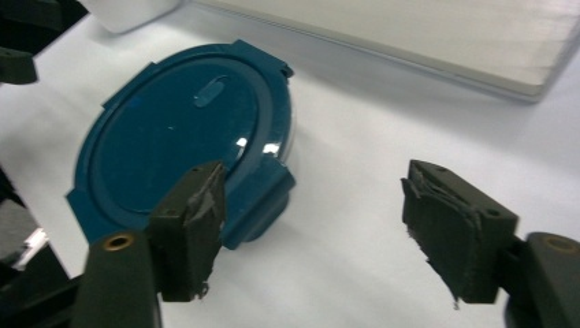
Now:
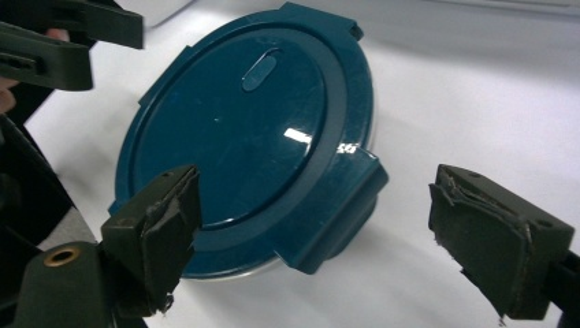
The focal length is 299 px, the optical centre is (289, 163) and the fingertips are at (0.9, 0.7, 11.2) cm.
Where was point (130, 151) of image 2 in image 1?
[91, 146]
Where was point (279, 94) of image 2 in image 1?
[223, 113]
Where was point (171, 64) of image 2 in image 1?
[136, 76]
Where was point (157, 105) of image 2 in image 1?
[120, 110]
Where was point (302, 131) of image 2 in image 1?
[237, 143]
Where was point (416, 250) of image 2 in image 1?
[323, 245]
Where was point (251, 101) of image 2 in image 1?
[199, 116]
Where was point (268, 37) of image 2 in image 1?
[220, 66]
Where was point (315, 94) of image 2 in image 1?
[249, 116]
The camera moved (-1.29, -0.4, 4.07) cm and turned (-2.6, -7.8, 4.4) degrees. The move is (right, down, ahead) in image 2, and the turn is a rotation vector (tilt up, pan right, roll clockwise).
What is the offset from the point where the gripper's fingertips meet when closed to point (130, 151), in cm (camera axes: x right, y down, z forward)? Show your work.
In image 1: (91, 146)
Lens distortion: small, but there's too little parallax to triangulate reliably
Depth ~ 16.7 cm
Right of the camera = (x - centre x) * depth / focal length = (130 - 289) * 16.7 / 299 = -8.9 cm
Down from the camera = (y - centre y) * depth / focal length = (151 - 163) * 16.7 / 299 = -0.7 cm
From the fingertips = (right, down, depth) - fingertips = (-8.9, -0.7, 16.7) - (0.9, 0.7, 11.2) = (-9.8, -1.4, 5.5) cm
Would closing now pinch that exact spot? no
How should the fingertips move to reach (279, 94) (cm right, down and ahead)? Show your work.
In image 1: (223, 113)
Lens distortion: small
Without the rotation = (223, 113) rotated by (2.6, 7.8, -4.4) degrees = (260, 104)
Disparity in x = 260 - 279 = -19 px
Pixels from centre = 260 - 289 = -29 px
Depth = (focal length * move right - pixels from centre * move ahead) / disparity = (299 * (-1.29) - (-29) * 4.07) / (-19) = (-385.71 - (-118.03)) / (-19) = -267.68 / (-19) = 14.1 cm
Right of the camera = (x - centre x) * depth / focal length = (279 - 289) * 14.1 / 299 = -0.5 cm
Down from the camera = (y - centre y) * depth / focal length = (94 - 163) * 14.1 / 299 = -3.3 cm
From the fingertips = (right, down, depth) - fingertips = (-0.5, -3.3, 14.1) - (0.9, 0.7, 11.2) = (-1.4, -4.0, 2.9) cm
Would closing now pinch that exact spot? no
